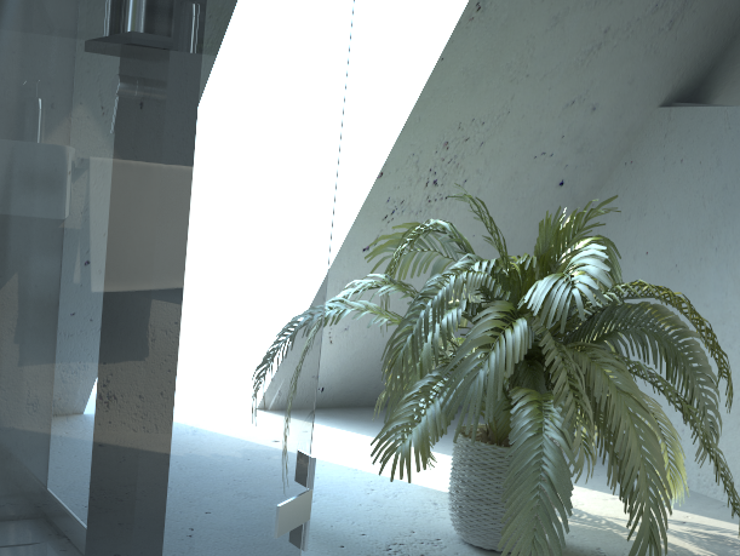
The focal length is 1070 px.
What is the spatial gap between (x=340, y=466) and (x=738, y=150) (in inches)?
62.1

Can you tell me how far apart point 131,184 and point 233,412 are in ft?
1.18

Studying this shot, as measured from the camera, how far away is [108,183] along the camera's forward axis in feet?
3.28

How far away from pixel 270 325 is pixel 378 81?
7.12ft

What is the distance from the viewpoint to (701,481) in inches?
135

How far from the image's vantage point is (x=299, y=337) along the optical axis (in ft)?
4.69

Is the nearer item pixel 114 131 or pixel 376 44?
pixel 114 131

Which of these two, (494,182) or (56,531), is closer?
(56,531)

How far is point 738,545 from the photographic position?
2.91m

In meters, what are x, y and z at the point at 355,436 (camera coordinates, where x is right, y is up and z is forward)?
(-0.05, -0.55, 3.73)

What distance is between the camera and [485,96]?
332 cm

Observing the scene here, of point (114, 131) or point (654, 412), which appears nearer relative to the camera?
point (114, 131)

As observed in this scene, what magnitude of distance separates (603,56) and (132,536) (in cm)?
267

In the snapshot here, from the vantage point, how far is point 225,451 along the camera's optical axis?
1276 millimetres

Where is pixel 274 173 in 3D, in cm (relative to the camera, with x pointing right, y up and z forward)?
(-12, 13, 131)

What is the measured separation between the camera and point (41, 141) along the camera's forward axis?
2.98 feet

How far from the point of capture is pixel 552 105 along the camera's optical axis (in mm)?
3470

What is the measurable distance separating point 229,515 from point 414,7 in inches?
88.9

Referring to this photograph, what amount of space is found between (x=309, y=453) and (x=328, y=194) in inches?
14.4

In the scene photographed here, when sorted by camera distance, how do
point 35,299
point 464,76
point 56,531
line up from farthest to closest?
point 464,76 > point 56,531 > point 35,299

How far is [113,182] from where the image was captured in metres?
1.01

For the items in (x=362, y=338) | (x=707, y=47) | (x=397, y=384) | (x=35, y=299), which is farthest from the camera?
(x=362, y=338)

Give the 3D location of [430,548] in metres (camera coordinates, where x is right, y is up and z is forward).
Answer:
(0.15, -0.66, 2.61)
